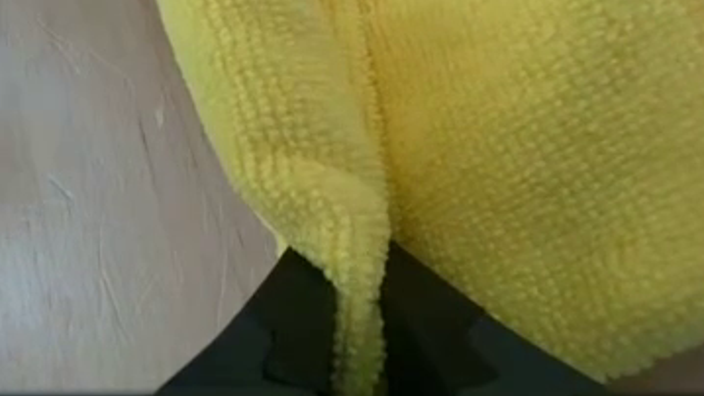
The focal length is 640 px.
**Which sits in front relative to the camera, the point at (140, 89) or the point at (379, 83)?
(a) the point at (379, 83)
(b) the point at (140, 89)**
a

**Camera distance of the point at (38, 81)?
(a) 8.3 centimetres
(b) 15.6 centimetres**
b

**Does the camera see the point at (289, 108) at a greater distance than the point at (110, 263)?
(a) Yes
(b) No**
b

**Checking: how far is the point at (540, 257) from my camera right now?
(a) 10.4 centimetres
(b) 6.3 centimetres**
a

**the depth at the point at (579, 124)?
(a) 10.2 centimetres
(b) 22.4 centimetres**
a

